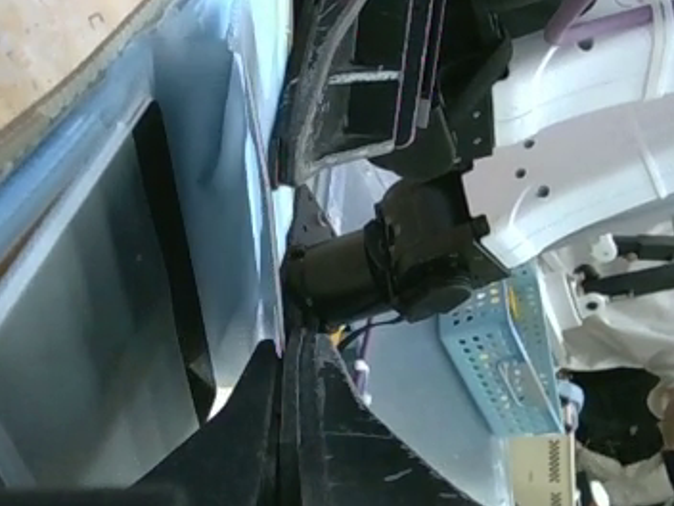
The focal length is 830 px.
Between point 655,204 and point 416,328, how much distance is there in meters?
0.405

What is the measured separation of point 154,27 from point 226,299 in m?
0.055

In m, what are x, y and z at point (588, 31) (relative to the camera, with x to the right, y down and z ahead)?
(0.114, -0.101, 0.381)

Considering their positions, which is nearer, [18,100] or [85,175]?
[85,175]

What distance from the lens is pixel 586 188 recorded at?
48.5cm

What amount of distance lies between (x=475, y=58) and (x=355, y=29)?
5.05 inches

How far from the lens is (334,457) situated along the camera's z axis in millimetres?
93

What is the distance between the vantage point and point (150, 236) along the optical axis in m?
0.136

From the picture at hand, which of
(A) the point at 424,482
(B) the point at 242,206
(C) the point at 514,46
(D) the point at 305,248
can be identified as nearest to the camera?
(A) the point at 424,482

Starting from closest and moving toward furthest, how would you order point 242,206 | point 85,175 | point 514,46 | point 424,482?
point 424,482
point 85,175
point 242,206
point 514,46

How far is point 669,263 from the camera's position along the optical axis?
4.997 feet

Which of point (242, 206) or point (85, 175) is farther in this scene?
point (242, 206)

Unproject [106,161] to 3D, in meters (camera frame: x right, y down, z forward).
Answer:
(-0.033, -0.013, 0.115)

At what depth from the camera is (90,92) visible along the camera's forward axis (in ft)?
0.358

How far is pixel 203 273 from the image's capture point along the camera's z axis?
153 millimetres

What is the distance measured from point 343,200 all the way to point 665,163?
34.9cm

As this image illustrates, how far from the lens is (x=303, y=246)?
60.3cm

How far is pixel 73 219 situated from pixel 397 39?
0.574 feet

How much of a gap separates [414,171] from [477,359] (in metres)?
0.579

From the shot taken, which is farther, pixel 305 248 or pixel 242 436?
pixel 305 248

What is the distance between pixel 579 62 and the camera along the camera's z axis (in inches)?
15.17

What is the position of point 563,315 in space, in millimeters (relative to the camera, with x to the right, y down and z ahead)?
(424, 117, 1581)

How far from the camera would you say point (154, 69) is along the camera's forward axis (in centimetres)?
12.7
